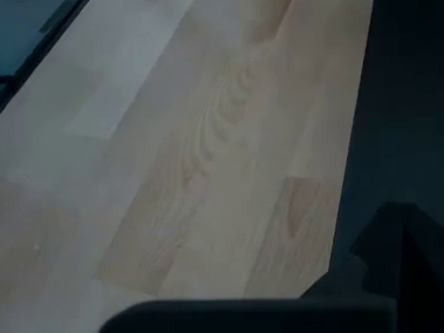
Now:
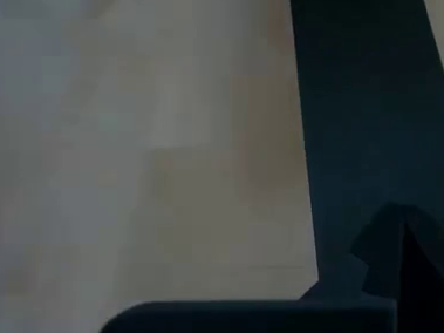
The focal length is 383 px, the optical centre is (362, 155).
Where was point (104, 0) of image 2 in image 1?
[277, 18]
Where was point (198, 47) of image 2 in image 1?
[360, 75]
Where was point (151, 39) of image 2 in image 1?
[314, 60]
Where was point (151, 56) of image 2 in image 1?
[311, 78]
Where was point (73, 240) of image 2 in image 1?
[207, 249]
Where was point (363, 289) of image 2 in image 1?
on the gripper
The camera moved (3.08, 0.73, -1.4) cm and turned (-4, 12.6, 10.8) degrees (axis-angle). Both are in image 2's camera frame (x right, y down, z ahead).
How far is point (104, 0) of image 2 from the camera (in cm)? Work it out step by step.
Match in image 1: (277, 18)
Lens distortion: small
Corrected for the turn = (277, 18) rotated by (4, -12.6, -10.8) degrees = (148, 3)
Parallax in x = 148 − 104 = 44 px
Pixels from centre = 148 − 362 = -214 px
Depth = (focal length × move right − pixels from centre × move ahead) / parallax = (383 × 3.08 − (-214) × (-1.4)) / 44 = (1179.64 − 299.6) / 44 = 880.04 / 44 = 20.0 cm
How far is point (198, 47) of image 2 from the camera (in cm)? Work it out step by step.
Match in image 1: (360, 75)
Lens distortion: small
Corrected for the turn = (360, 75) rotated by (4, -12.6, -10.8) degrees = (255, 54)
Parallax in x = 255 − 198 = 57 px
Pixels from centre = 255 − 362 = -107 px
Depth = (focal length × move right − pixels from centre × move ahead) / parallax = (383 × 3.08 − (-107) × (-1.4)) / 57 = (1179.64 − 149.8) / 57 = 1029.84 / 57 = 18.1 cm
